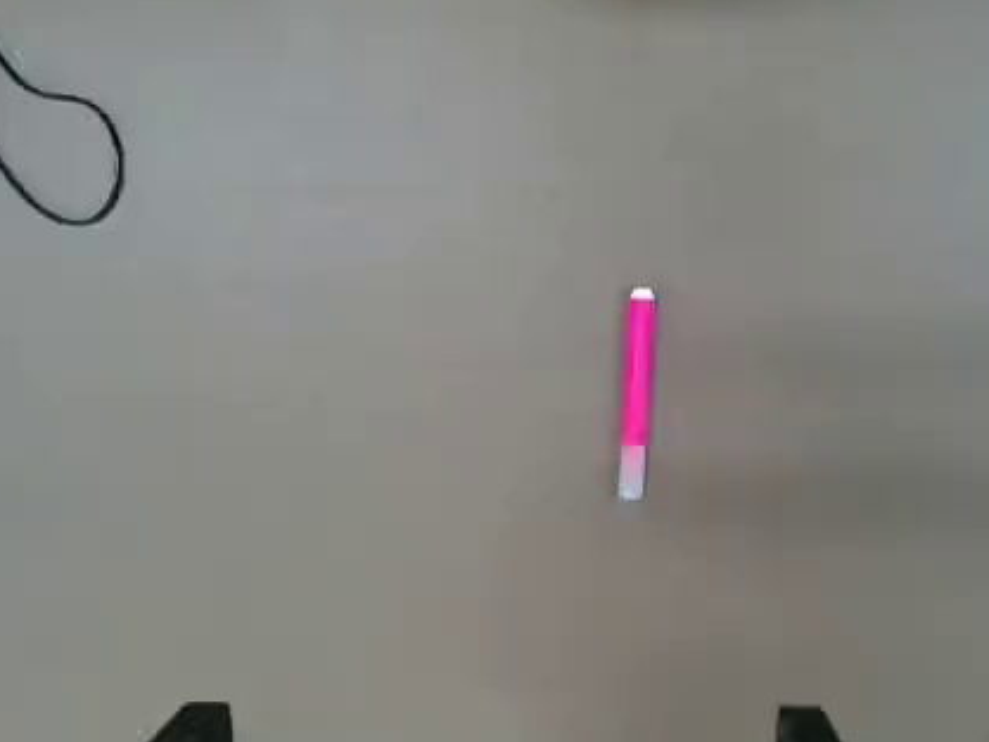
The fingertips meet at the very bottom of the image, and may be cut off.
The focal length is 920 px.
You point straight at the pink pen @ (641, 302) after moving 5.2 cm right and 7.1 cm up.
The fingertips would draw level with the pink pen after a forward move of 42.4 cm.
